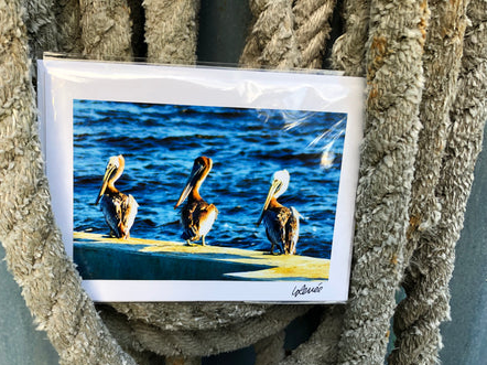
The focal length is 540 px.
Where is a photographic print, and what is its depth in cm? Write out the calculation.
Position in the image: (201, 181)
Edges: (44, 148), (353, 212)
Span in the image = sqrt((353 - 44)**2 + (212 - 148)**2) = 316 px
Actual span ~ 17.5 cm
Distance from the camera = focal length * actual span / span in the image = 540 * 17.5 / 316 = 29.9 cm
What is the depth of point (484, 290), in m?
0.403
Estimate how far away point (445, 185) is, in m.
0.316
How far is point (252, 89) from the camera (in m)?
0.291
